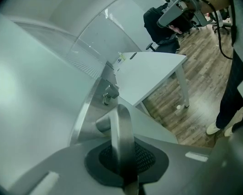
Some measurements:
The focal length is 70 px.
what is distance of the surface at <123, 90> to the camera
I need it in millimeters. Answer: Roughly 663 millimeters.
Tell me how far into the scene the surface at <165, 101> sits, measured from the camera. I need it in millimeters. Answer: Roughly 952 millimeters.
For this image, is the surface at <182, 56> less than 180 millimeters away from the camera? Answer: No.
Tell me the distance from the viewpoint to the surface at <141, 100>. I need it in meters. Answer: Roughly 0.448 meters.
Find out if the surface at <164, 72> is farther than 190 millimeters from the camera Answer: Yes.
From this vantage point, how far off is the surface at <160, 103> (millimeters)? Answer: Roughly 1013 millimeters.
